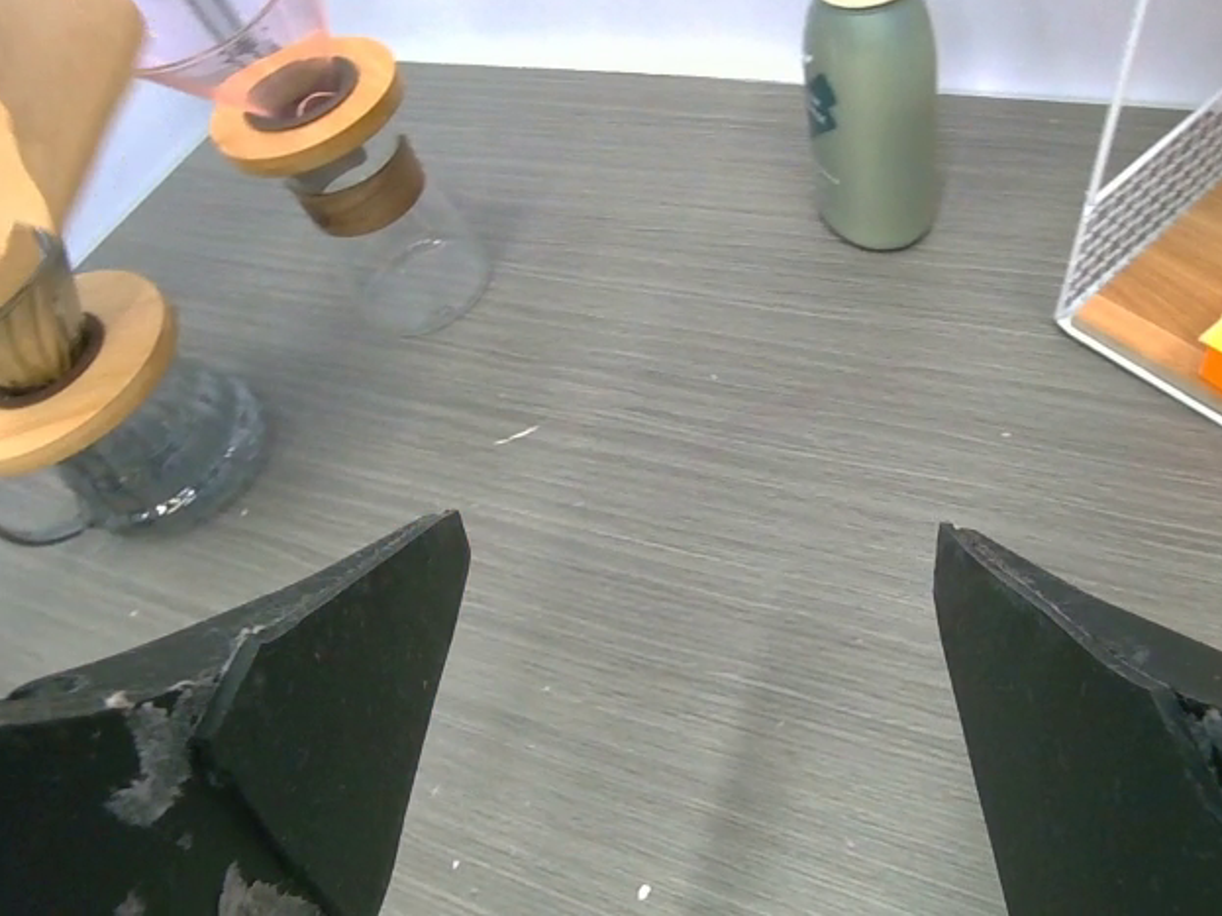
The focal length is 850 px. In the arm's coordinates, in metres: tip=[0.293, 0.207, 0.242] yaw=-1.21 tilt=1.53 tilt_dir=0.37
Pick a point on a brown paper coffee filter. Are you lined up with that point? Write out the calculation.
Brown paper coffee filter: pixel (4, 51)
Going straight down, the gripper lands at: (821, 838)
Error right in the picture ≈ -0.204 m
Error up in the picture ≈ 0.168 m
Picture right, in the arm's axes = (cos(yaw), sin(yaw)) = (cos(-1.21), sin(-1.21)) = (0.353, -0.936)
Picture up, in the arm's axes = (-sin(yaw), cos(yaw)) = (0.936, 0.353)
Move = error right × picture right + error up × picture up = -0.204 × (0.353, -0.936) + 0.168 × (0.936, 0.353) = (0.085, 0.250) m
Goal = tip + move = (0.293, 0.207) + (0.085, 0.250) = (0.378, 0.457) m
Length of the move = √(0.085² + 0.250²) = 0.264 m
Lined up (within 0.02 m)? 0.264 ≥ 0.02, so no
